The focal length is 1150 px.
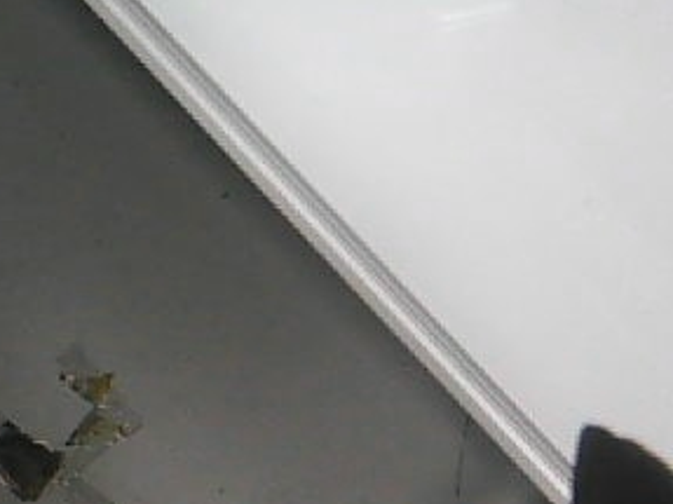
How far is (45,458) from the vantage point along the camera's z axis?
1012 millimetres

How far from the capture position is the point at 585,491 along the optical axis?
0.369 feet

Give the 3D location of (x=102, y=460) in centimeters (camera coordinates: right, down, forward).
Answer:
(-21.1, 18.8, 102.5)

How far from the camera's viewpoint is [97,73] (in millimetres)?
1067

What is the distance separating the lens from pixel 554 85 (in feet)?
1.12

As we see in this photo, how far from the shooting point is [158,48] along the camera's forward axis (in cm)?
40.2

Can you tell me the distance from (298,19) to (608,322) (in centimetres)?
13.7

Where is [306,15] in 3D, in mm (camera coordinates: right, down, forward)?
(-10, -75, 368)

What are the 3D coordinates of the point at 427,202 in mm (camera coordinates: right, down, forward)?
(30, -16, 384)

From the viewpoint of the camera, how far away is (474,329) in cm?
40.2

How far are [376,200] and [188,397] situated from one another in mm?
690

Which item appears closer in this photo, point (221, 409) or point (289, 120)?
point (289, 120)

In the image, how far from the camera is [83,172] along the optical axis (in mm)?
1052

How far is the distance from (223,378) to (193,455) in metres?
0.08

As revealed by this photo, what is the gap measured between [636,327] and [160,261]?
734 mm

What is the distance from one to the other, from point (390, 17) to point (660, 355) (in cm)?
13.4

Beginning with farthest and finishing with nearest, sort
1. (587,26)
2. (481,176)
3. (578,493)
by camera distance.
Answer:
(481,176) → (587,26) → (578,493)

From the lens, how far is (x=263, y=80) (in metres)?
0.39

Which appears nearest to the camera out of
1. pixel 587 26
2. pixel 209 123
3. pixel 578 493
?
pixel 578 493

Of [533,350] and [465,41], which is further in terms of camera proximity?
[533,350]

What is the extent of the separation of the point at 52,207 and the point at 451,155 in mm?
734

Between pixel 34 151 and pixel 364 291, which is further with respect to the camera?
pixel 34 151

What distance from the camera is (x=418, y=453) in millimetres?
1100
